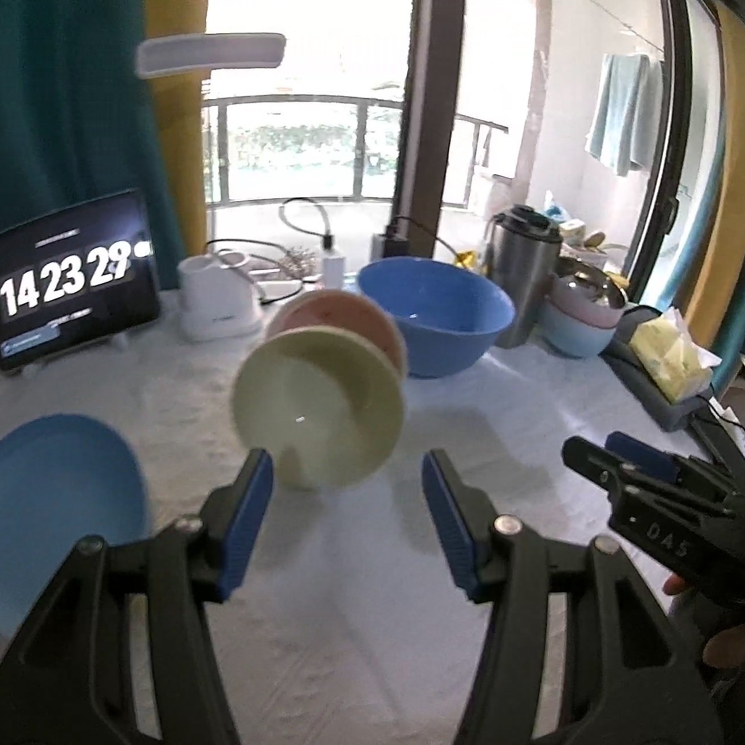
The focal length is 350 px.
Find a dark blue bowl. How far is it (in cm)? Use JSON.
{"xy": [450, 314], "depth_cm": 40.6}
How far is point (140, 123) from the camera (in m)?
0.272
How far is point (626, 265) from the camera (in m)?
0.820
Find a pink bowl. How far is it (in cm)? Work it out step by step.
Location: (338, 309)
Endpoints: (282, 307), (404, 343)
Size in pixels = √((404 - 282)² + (343 - 307)²) = 127 px
Physical size ≈ 10.2 cm
Distance from the camera = focal length · physical size / size in pixels = 350 · 10.2 / 127 = 28.1 cm
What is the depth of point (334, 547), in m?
0.219
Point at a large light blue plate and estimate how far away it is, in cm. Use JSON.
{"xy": [61, 479], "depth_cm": 20.8}
